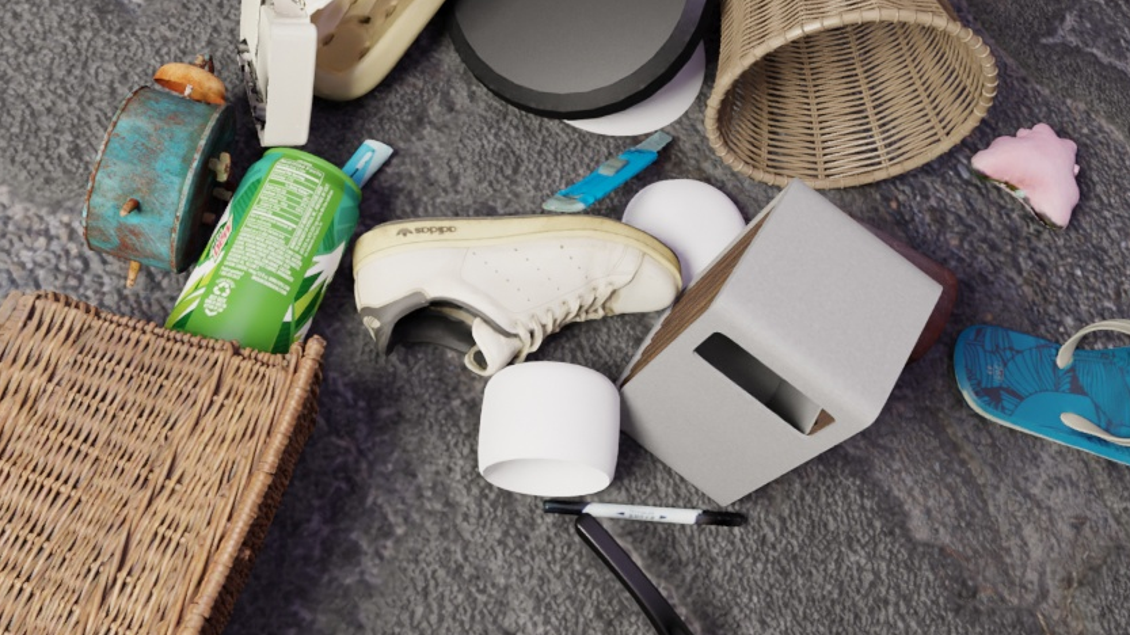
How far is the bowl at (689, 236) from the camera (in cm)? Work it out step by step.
Edges: (648, 185), (718, 256)
Actual size parallel to the image plane: about 8.0 cm
Apparent size = sqrt((718 - 648)^2 + (256 - 185)^2) = 100 px
Focal length: about 1240 px
Depth = focal length * actual size / apparent size = 1240 * 8.0 / 100 = 99.2 cm
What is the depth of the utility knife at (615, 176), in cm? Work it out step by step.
Edges: (552, 212), (672, 135)
Actual size parallel to the image plane: about 10.9 cm
Apparent size = sqrt((672 - 552)^2 + (212 - 135)^2) = 143 px
Depth = focal length * actual size / apparent size = 1240 * 10.9 / 143 = 94.5 cm
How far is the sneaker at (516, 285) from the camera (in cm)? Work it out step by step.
Edges: (355, 300), (680, 291)
Actual size parallel to the image plane: about 23.1 cm
Apparent size = sqrt((680 - 355)^2 + (300 - 291)^2) = 325 px
Depth = focal length * actual size / apparent size = 1240 * 23.1 / 325 = 88.1 cm
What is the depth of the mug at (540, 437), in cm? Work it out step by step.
Edges: (479, 429), (620, 429)
Actual size parallel to the image plane: about 9.6 cm
Apparent size = 620 - 479 = 141 px
Depth = focal length * actual size / apparent size = 1240 * 9.6 / 141 = 84.4 cm
